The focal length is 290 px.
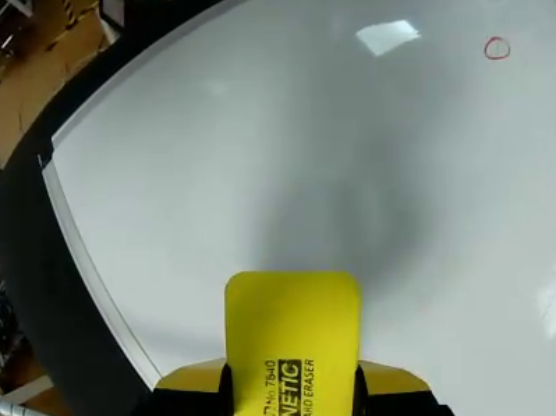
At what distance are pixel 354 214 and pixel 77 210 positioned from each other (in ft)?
0.676

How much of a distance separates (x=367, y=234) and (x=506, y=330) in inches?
5.20

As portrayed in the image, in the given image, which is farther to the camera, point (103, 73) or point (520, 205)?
point (103, 73)

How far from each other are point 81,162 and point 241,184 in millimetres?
140

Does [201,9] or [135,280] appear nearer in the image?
[135,280]

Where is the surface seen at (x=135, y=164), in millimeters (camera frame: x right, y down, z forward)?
(-101, -33, 192)

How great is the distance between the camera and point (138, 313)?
17.9cm

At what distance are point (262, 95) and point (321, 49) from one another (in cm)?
5.6

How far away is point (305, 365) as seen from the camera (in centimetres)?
8.6

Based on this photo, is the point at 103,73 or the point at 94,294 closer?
the point at 94,294

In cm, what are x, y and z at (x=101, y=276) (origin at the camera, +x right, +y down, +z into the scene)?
(-13.2, 4.7, 18.5)

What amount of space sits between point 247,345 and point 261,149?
125 mm

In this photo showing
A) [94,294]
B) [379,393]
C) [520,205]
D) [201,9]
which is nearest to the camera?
[379,393]

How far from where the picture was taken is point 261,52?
192 mm

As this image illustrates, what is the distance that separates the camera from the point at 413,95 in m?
0.177

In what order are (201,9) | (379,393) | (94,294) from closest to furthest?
(379,393), (94,294), (201,9)

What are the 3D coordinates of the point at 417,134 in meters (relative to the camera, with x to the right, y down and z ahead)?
(0.090, -0.050, 0.174)

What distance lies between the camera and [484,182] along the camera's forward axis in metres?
0.165

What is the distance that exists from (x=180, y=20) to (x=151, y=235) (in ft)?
0.601

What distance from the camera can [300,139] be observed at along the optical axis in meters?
0.181

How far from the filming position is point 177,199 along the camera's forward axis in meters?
0.185

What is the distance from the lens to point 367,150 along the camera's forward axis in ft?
0.577

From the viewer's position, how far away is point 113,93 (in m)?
0.203
